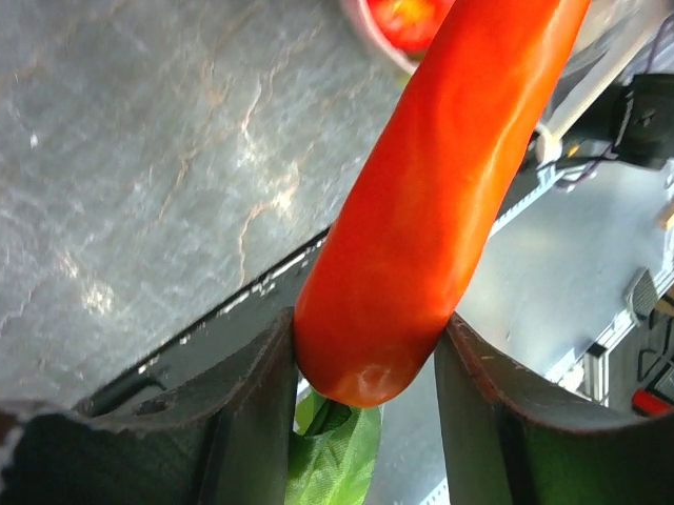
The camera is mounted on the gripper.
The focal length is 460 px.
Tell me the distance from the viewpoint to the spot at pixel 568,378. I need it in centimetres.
approximately 75.7 centimetres
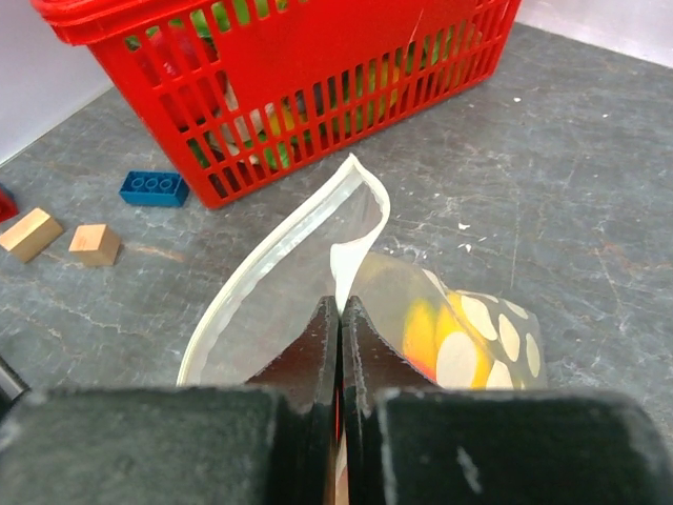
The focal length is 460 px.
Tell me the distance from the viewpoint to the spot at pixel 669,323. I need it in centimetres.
approximately 36.8 centimetres
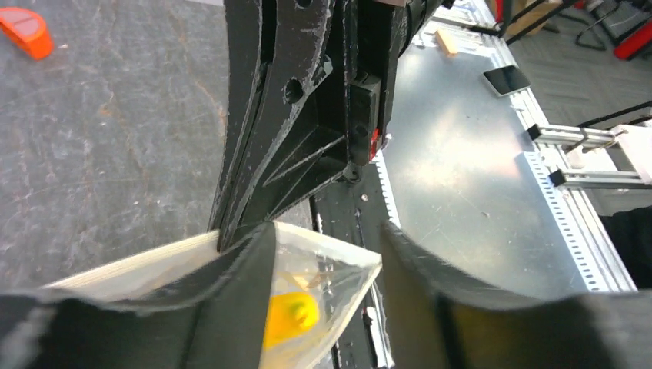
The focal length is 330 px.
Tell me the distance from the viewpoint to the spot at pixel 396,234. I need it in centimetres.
approximately 12.2 centimetres
